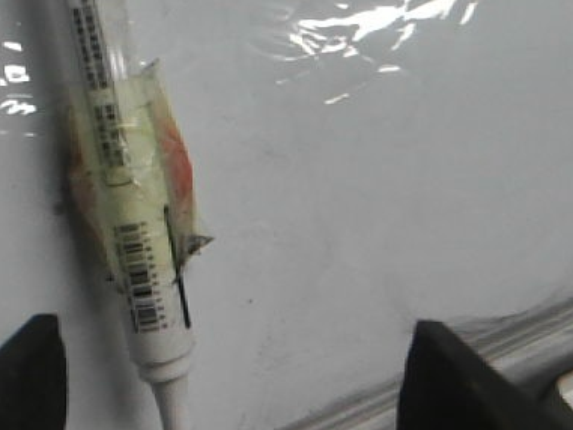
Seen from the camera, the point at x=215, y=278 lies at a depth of 199 mm.
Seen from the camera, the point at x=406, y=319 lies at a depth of 235 mm.
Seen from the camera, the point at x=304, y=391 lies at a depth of 218 mm.
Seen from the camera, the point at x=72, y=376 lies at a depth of 181 mm.
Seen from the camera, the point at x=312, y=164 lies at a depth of 212 mm.
